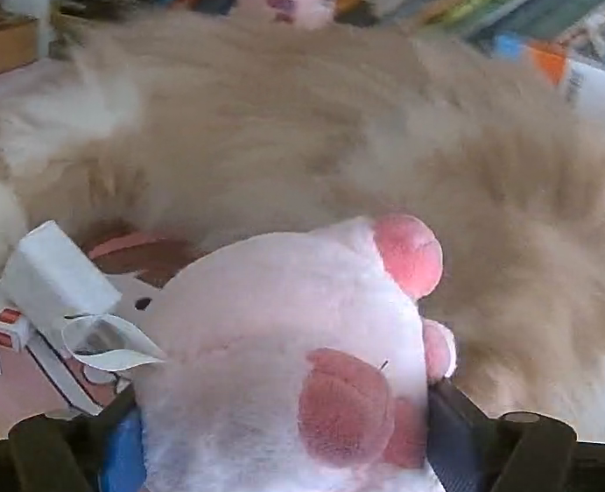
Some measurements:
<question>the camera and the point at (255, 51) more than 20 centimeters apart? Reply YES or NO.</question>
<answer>YES</answer>
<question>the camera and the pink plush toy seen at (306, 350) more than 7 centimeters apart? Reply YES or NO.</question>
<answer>YES</answer>
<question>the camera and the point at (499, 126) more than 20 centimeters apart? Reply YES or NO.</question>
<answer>YES</answer>
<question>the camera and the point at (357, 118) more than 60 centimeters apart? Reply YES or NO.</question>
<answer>NO</answer>
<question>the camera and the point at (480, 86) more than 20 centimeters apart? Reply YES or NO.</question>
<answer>YES</answer>
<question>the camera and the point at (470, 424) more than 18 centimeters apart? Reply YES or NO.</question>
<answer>NO</answer>
